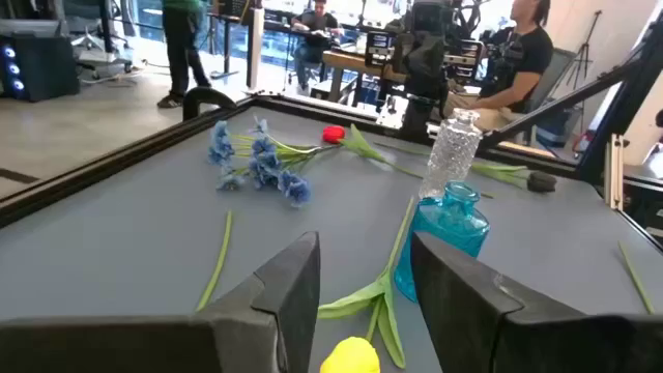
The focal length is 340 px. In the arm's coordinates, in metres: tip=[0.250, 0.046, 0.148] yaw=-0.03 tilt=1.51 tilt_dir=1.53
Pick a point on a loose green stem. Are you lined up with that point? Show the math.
Loose green stem: at (220, 261)
Where the gripper would land if lowered vertically: below the picture
Offset right in the picture ≈ -0.093 m
Offset up in the picture ≈ 0.163 m
Picture right, in the arm's axes = (cos(yaw), sin(yaw)) = (cos(-0.03), sin(-0.03)) = (1.000, -0.030)
Picture up, in the arm's axes = (-sin(yaw), cos(yaw)) = (0.030, 1.000)
Move = offset right × picture right + offset up × picture up = -0.093 × (1.000, -0.030) + 0.163 × (0.030, 1.000) = (-0.088, 0.166) m
Goal = tip + move = (0.250, 0.046) + (-0.088, 0.166) = (0.162, 0.212) m
Length of the move = √((-0.088)² + 0.166²) = 0.188 m
Lined up (within 0.02 m)? 0.188 ≥ 0.02, so no
